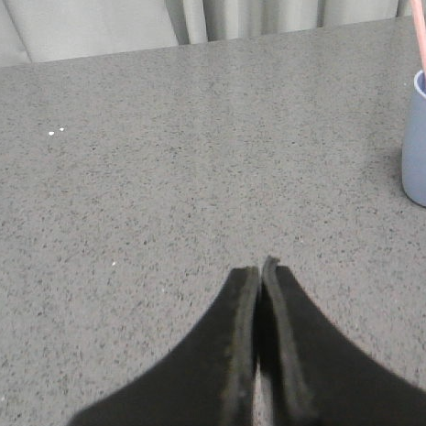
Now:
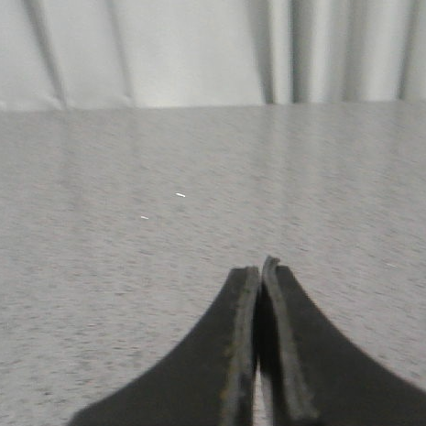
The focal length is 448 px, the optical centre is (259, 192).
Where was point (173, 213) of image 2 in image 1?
[91, 204]
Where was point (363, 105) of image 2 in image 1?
[282, 39]
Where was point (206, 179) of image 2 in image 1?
[122, 156]
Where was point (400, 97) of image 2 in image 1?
[320, 24]
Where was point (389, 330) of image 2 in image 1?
hidden
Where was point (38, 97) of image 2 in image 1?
out of view
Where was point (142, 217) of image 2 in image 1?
[59, 214]
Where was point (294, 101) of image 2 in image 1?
[210, 39]
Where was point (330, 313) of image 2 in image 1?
hidden
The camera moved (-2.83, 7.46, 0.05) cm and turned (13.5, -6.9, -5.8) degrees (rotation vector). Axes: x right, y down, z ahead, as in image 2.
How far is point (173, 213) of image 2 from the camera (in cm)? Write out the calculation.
Same point in image 1: (91, 204)
Lens distortion: small
Corrected for the turn = (91, 204) rotated by (-13.5, 6.9, 5.8) degrees = (141, 295)
Shift in y = 295 - 213 = 82 px
Pixels from centre = 295 - 192 = 103 px
Depth = (focal length × move down - pixels from centre × move ahead) / shift = (448 × 7.46 - 103 × 0.05) / 82 = (3342.08 - 5.15) / 82 = 3336.93 / 82 = 40.7 cm
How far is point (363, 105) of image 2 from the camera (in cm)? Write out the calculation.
Same point in image 1: (282, 39)
Lens distortion: small
Corrected for the turn = (282, 39) rotated by (-13.5, 6.9, 5.8) degrees = (344, 154)
Shift in y = 154 - 105 = 49 px
Pixels from centre = 154 - 192 = -38 px
Depth = (focal length × move down - pixels from centre × move ahead) / shift = (448 × 7.46 - (-38) × 0.05) / 49 = (3342.08 - (-1.9)) / 49 = 3343.98 / 49 = 68.2 cm
